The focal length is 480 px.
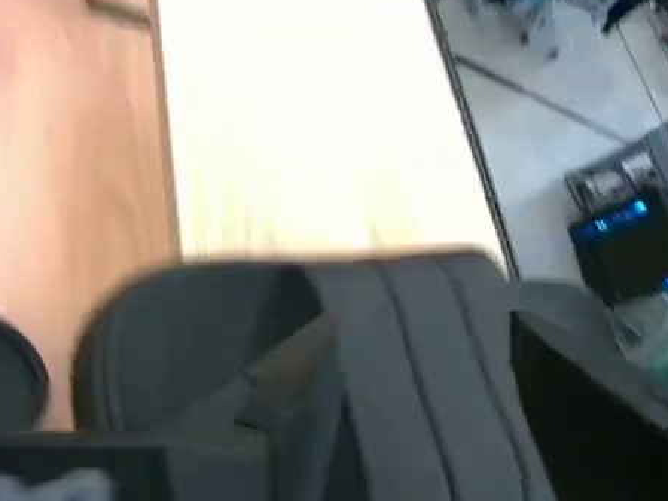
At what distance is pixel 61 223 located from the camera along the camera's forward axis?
0.994ft

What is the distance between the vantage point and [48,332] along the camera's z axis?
0.912ft

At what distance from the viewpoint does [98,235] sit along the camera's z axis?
0.312 meters

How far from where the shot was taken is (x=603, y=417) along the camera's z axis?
0.215 ft

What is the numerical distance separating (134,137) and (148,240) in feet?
0.256

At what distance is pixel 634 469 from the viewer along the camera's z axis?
5.9 cm

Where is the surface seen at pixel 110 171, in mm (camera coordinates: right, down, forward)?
(-147, -52, 332)

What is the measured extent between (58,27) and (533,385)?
1.286 ft

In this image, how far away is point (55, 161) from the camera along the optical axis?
0.314 m

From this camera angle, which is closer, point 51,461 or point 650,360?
point 51,461

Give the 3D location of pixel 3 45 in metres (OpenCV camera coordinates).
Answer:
(-0.209, -0.131, 0.323)

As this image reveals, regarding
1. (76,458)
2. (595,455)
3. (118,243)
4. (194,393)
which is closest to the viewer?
(76,458)

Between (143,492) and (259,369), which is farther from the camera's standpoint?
(259,369)

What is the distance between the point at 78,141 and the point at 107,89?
51 mm

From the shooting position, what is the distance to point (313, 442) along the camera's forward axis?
7.8 cm

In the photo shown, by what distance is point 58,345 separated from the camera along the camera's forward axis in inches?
10.95

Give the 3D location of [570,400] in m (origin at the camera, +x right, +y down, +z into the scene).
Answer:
(0.038, 0.024, 0.074)

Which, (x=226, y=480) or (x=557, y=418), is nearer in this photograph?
(x=226, y=480)

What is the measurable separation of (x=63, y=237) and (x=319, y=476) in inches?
10.71

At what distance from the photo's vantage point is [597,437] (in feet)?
0.220

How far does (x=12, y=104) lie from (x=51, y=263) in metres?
0.106

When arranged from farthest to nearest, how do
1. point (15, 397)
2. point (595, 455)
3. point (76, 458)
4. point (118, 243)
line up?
point (118, 243)
point (15, 397)
point (595, 455)
point (76, 458)

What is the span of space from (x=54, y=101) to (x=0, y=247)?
0.350ft
